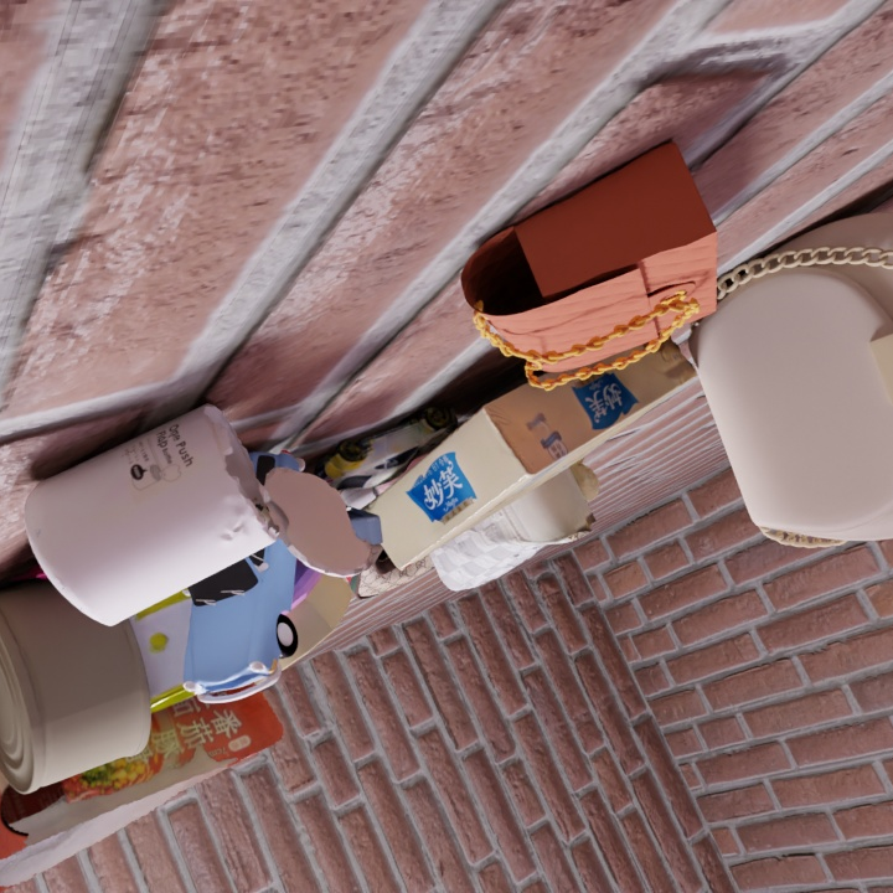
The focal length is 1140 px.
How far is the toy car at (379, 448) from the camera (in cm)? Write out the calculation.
Opposite edges: (315, 473), (457, 418)
Physical span: about 10.3 cm
Span in the image = sqrt((457 - 315)^2 + (473 - 418)^2) = 152 px
Distance = focal length * physical span / span in the image = 1140 * 10.3 / 152 = 77.2 cm
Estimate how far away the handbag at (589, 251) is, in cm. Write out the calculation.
Opposite edges: (482, 336), (708, 210)
Physical span: about 12.8 cm
Span in the image = sqrt((708 - 482)^2 + (336 - 210)^2) = 259 px
Distance = focal length * physical span / span in the image = 1140 * 12.8 / 259 = 56.3 cm
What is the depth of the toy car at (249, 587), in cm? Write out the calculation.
Opposite edges: (255, 453), (234, 700)
Physical span: about 13.7 cm
Span in the image = sqrt((255 - 234)^2 + (700 - 453)^2) = 248 px
Distance = focal length * physical span / span in the image = 1140 * 13.7 / 248 = 63.0 cm
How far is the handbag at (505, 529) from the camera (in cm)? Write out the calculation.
Opposite edges: (438, 577), (598, 484)
Physical span: about 16.6 cm
Span in the image = sqrt((598 - 438)^2 + (577 - 484)^2) = 185 px
Distance = focal length * physical span / span in the image = 1140 * 16.6 / 185 = 102.3 cm
